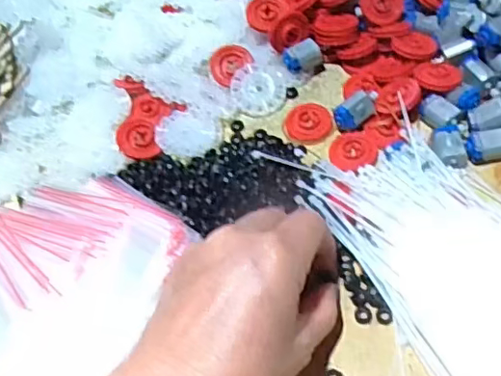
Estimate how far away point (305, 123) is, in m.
0.40
